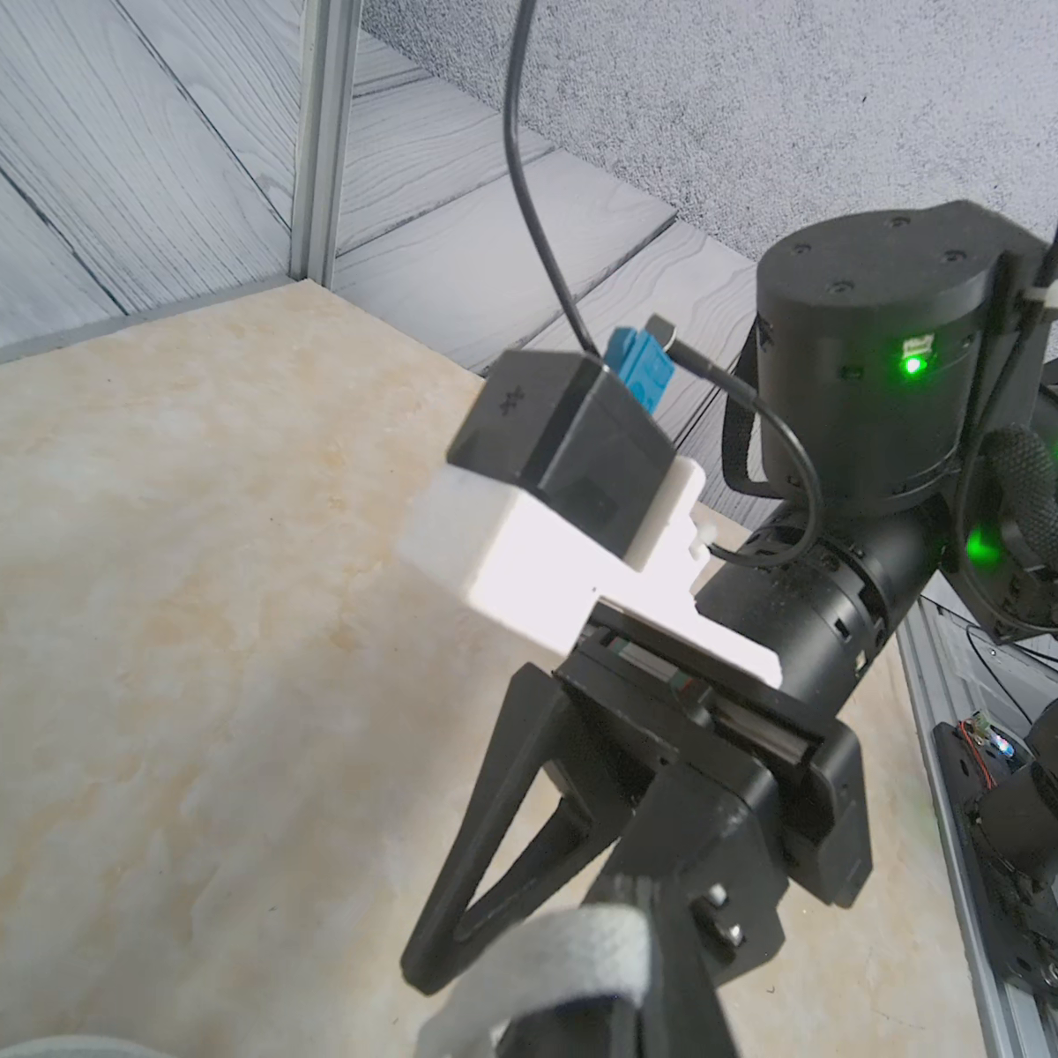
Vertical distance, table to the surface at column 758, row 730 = 19.1 centimeters.
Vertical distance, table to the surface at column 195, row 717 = 0.0 centimeters.
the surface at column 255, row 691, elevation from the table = 0.0 centimeters.
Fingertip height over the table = 19.5 centimeters.
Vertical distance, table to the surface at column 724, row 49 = 32.2 centimeters.
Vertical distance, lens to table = 28.6 centimeters.
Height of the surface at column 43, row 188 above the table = 7.5 centimeters.
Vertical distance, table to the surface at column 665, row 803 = 18.0 centimeters.
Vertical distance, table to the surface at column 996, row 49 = 40.7 centimeters.
